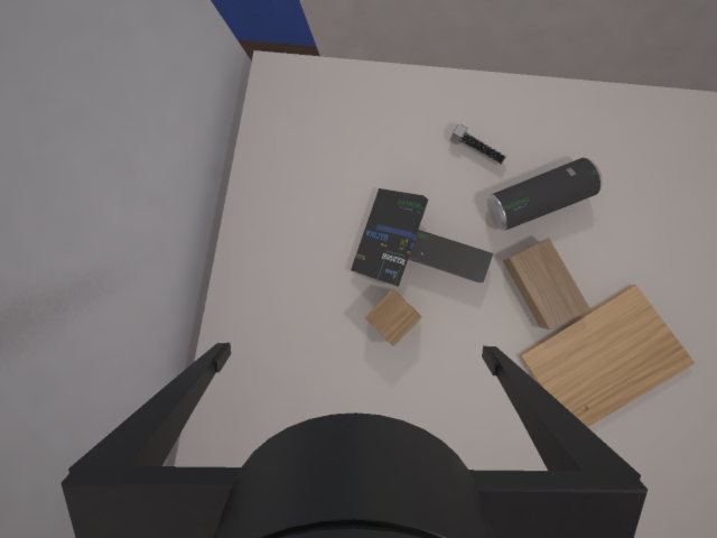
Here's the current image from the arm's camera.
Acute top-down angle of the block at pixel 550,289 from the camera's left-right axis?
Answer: Approximately 63 deg.
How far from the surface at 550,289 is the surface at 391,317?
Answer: Approximately 20.8 cm.
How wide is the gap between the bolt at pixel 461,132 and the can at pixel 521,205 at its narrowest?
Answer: Approximately 3.8 cm.
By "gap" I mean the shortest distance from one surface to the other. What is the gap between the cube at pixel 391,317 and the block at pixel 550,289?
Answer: Approximately 13.7 cm.
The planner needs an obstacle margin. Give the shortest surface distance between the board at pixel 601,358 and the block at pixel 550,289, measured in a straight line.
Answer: Approximately 1.0 cm.
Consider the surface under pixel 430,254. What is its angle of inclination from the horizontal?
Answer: Approximately 0 deg.
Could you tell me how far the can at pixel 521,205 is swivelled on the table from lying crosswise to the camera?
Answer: Approximately 21 deg.
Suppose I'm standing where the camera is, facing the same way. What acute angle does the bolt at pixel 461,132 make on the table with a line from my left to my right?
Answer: Approximately 34 deg.
